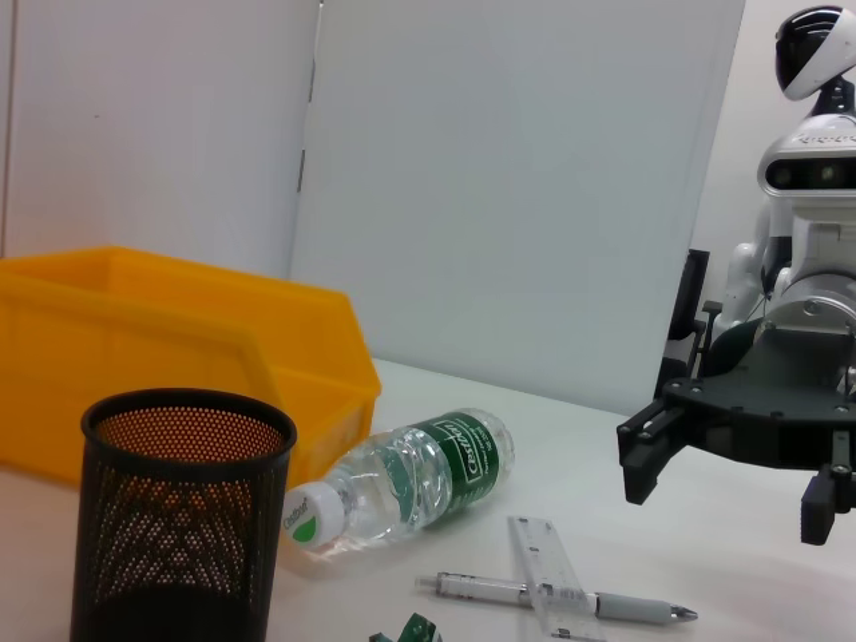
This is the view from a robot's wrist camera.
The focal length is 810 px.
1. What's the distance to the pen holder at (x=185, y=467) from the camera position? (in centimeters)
About 28.2 centimeters.
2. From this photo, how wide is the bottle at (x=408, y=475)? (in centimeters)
Around 5.8 centimeters across.
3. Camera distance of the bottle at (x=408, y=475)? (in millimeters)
453 millimeters.
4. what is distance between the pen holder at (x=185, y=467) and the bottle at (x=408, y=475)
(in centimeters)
Roughly 19.0 centimeters.
